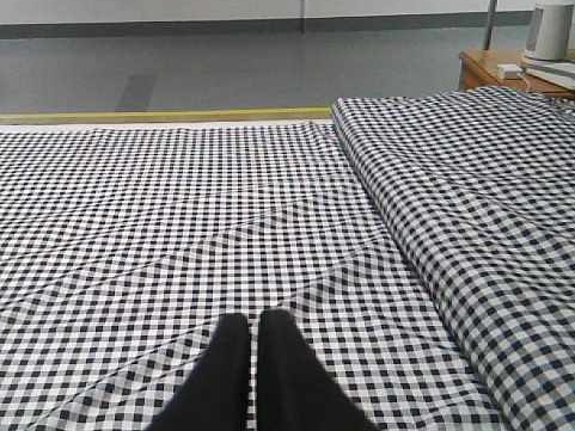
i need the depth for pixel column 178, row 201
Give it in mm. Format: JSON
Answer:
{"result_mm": 1139}
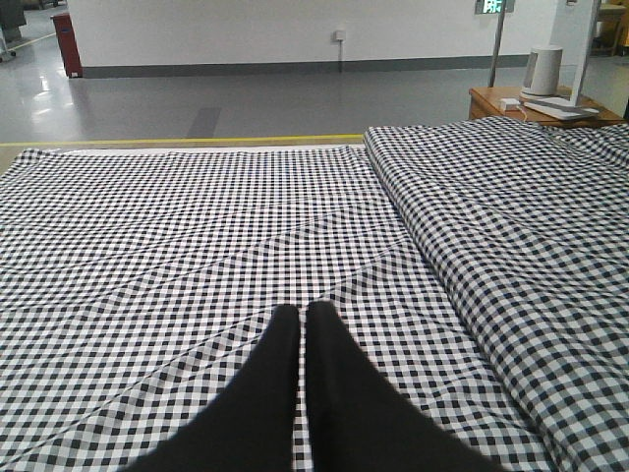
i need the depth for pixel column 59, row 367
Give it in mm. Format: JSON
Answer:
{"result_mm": 721}
